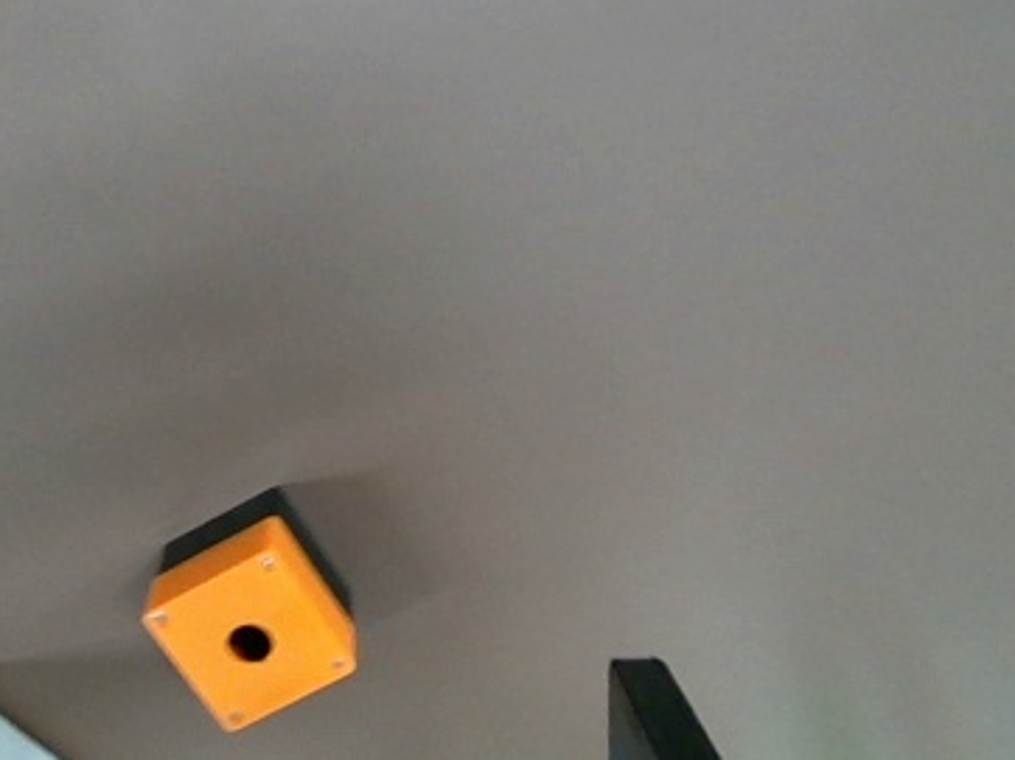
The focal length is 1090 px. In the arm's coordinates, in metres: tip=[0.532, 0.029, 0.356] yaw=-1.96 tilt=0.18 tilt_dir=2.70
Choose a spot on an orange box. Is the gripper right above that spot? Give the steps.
Orange box: pixel (250, 612)
Where the gripper would land: (338, 191)
Offset right in the picture ≈ -0.042 m
Offset up in the picture ≈ -0.187 m
Picture right, in the arm's axes = (cos(yaw), sin(yaw)) = (cos(-1.96), sin(-1.96)) = (-0.379, -0.925)
Picture up, in the arm's axes = (-sin(yaw), cos(yaw)) = (0.925, -0.379)
Move = offset right * picture right + offset up * picture up = -0.042 * (-0.379, -0.925) + (-0.187) * (0.925, -0.379) = (-0.157, 0.110) m
New position = tip + move = (0.532, 0.029) + (-0.157, 0.110) = (0.375, 0.139) m
Distance to move = sqrt((-0.157)^2 + 0.110^2) = 0.192 m
Lined up (within 0.02 m)? 0.192 >= 0.02, so no
